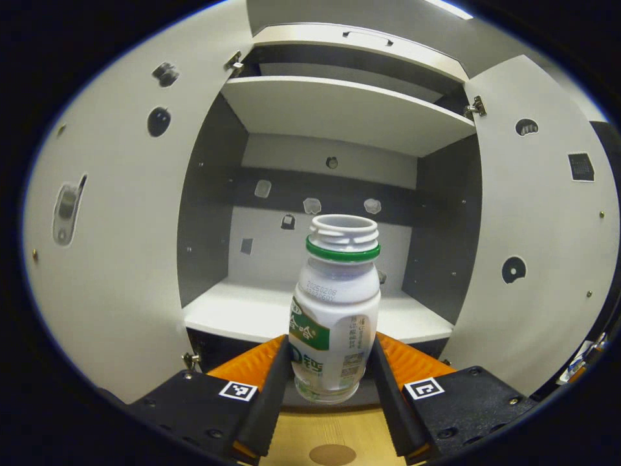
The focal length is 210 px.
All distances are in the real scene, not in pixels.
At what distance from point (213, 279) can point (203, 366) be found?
220 millimetres

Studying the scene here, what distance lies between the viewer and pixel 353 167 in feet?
1.68

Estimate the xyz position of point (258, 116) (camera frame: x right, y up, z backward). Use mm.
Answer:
(-125, 298, -392)

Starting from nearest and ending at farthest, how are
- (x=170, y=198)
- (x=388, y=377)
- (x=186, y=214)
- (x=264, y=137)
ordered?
(x=388, y=377) → (x=170, y=198) → (x=186, y=214) → (x=264, y=137)

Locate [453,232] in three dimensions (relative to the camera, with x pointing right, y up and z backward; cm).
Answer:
(28.9, 0.4, -34.8)

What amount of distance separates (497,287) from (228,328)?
411 mm

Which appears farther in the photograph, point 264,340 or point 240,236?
point 240,236

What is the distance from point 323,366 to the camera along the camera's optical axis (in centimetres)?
9.8

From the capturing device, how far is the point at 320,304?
0.291 ft

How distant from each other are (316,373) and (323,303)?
0.07m

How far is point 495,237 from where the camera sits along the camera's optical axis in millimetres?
223

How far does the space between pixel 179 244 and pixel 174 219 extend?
0.05 meters

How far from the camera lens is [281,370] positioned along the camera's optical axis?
0.09m

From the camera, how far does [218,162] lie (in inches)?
14.48

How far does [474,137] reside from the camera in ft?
0.88

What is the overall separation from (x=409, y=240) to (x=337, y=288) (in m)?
0.53

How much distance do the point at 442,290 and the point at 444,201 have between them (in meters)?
0.22

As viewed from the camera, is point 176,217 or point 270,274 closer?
point 176,217

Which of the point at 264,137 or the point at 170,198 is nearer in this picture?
the point at 170,198

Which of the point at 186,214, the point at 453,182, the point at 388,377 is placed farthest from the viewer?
the point at 453,182

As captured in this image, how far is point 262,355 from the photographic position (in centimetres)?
10.2

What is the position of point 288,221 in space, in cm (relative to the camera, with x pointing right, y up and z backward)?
(-5.5, 3.4, -51.8)

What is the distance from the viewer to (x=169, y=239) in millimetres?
232
